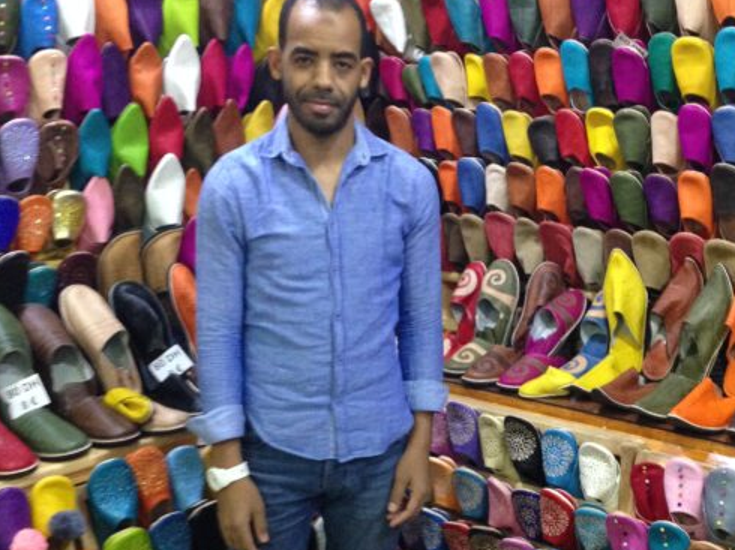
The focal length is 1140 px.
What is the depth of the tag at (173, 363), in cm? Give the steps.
Endpoints: (154, 379), (187, 353)
Actual size: about 9.4 cm
Size in the image = sqrt((187 - 154)^2 + (379 - 353)^2) = 42 px
Distance = focal length * actual size / size in the image = 1140 * 9.4 / 42 = 255.1 cm
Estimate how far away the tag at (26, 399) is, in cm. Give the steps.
Endpoints: (5, 404), (45, 387)
Actual size: about 9.1 cm
Size in the image = sqrt((45 - 5)^2 + (404 - 387)^2) = 43 px
Distance = focal length * actual size / size in the image = 1140 * 9.1 / 43 = 241.3 cm
